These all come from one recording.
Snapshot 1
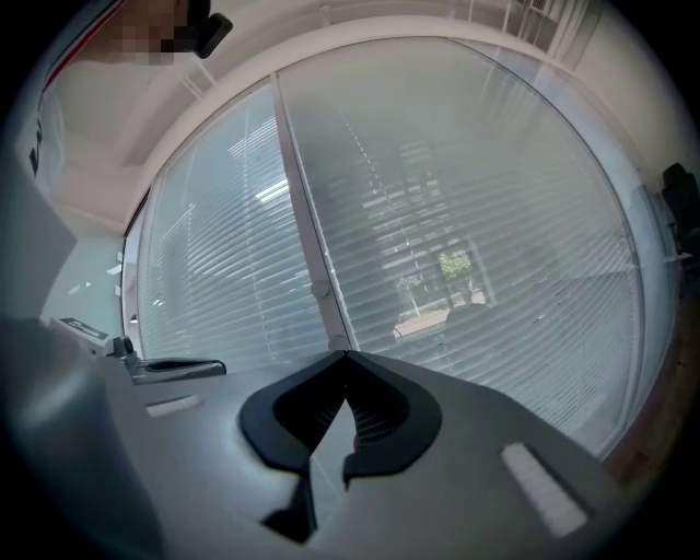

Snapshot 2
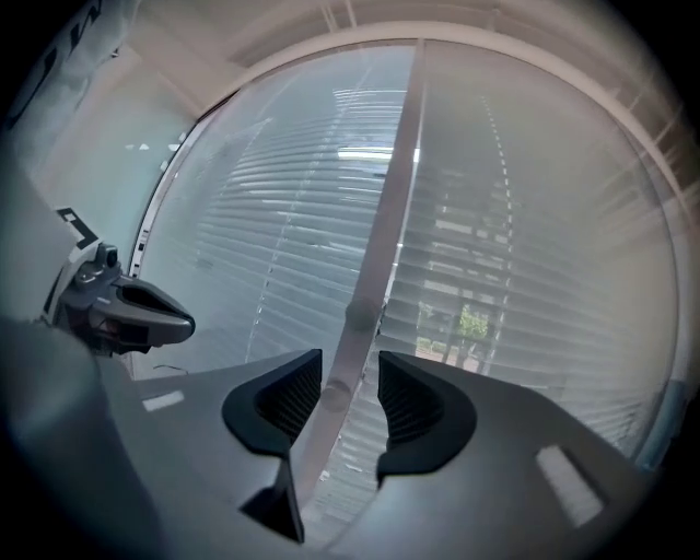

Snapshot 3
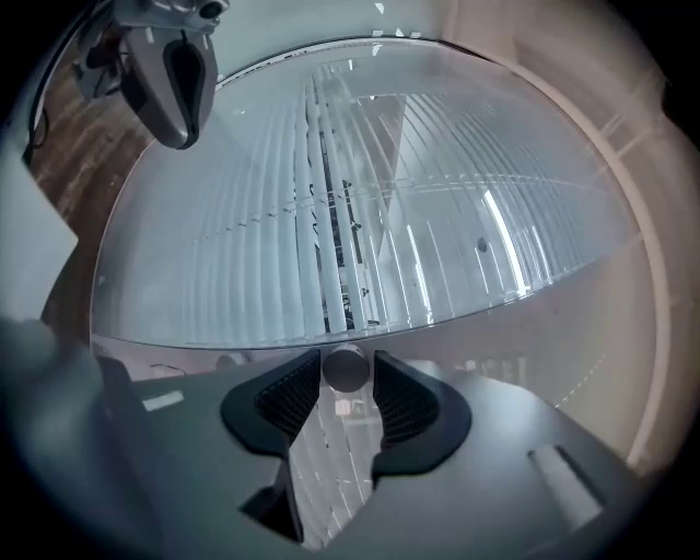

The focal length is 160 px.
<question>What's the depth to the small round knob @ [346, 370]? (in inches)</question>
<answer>3.7 in or so.</answer>
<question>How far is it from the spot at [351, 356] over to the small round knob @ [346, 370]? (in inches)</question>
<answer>Looks like 0.4 in.</answer>
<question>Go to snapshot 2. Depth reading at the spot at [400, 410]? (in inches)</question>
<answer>The depth is 2.8 in.</answer>
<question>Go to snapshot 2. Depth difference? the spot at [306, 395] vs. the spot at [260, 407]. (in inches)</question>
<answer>Roughly 1.2 in farther from the camera.</answer>
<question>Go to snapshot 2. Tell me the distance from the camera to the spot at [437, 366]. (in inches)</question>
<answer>I'd say 2.9 in.</answer>
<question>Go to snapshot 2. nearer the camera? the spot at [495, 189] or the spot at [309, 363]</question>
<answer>The spot at [309, 363] is closer.</answer>
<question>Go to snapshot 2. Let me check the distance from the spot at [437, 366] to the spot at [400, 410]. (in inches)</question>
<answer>It's about 1.2 in.</answer>
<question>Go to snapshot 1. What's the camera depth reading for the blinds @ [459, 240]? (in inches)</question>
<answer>Roughly 8.6 in from the viewpoint.</answer>
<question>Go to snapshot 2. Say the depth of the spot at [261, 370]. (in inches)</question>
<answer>Somewhere near 2.6 in.</answer>
